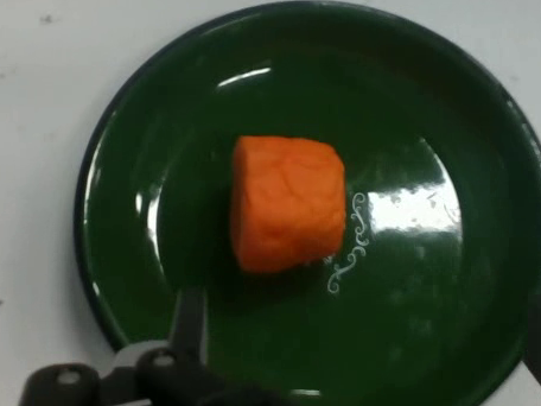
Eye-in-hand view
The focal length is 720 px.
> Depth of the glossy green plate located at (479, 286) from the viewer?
Around 32.9 centimeters.
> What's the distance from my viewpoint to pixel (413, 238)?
Around 34.0 centimeters.
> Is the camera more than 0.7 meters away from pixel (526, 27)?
No.
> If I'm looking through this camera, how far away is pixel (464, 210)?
Around 34.5 centimeters.
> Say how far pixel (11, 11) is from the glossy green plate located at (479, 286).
Around 27.9 centimeters.
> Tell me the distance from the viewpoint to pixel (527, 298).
Around 31.6 centimeters.
